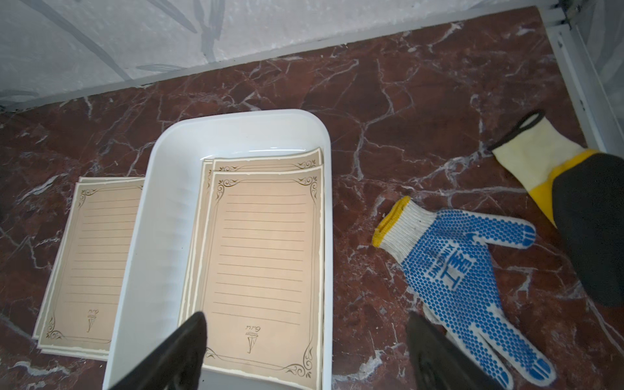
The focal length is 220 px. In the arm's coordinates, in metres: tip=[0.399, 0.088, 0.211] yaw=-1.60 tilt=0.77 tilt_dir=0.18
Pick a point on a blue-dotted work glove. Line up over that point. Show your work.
Blue-dotted work glove: at (438, 242)
Where the gripper would land: (332, 289)
Gap right in the image ≈ 0.124 m
Gap up in the image ≈ 0.047 m
Image right, in the arm's axes = (cos(yaw), sin(yaw)) = (cos(-1.60), sin(-1.60)) = (-0.029, -1.000)
Image up, in the arm's axes = (-sin(yaw), cos(yaw)) = (1.000, -0.029)
Move = gap right · image right + gap up · image up = 0.124 · (-0.029, -1.000) + 0.047 · (1.000, -0.029) = (0.043, -0.125) m
Target = tip + move = (0.399, 0.088) + (0.043, -0.125) = (0.442, -0.037) m
Distance to move = √(0.043² + (-0.125)²) = 0.132 m
Already lined up (within 0.02 m)? 0.132 ≥ 0.02, so no
